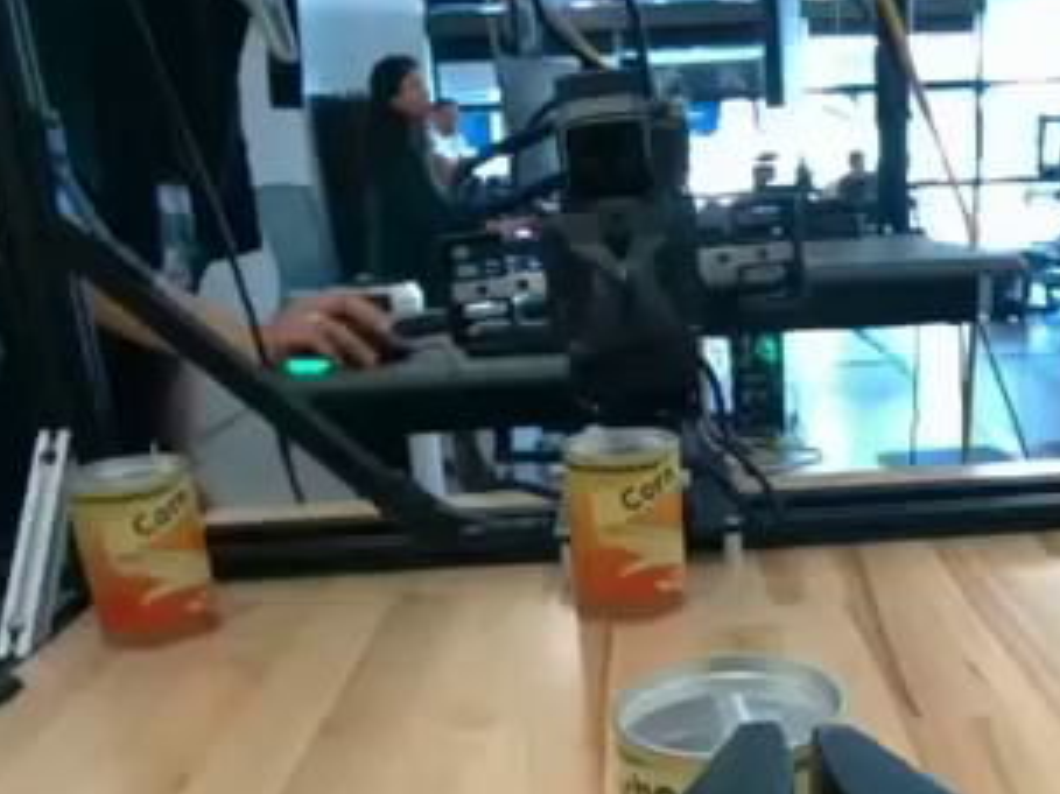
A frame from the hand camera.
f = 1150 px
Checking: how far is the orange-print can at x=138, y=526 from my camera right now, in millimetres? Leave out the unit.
619
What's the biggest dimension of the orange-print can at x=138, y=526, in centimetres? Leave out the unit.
10.3
